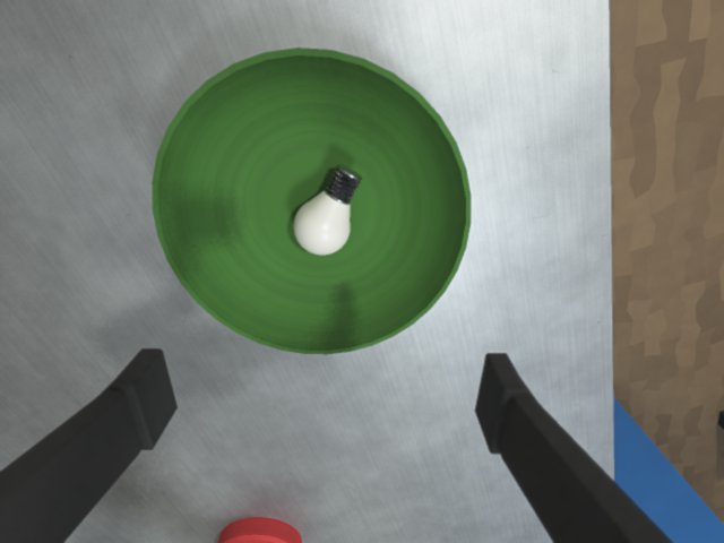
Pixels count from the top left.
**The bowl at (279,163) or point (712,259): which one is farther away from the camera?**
point (712,259)

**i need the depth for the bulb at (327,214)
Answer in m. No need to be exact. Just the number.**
0.21

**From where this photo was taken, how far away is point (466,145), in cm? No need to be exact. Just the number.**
23

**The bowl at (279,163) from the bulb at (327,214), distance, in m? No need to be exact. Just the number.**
0.05

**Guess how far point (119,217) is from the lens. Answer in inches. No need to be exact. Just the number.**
9

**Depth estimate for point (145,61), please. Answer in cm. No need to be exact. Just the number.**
20

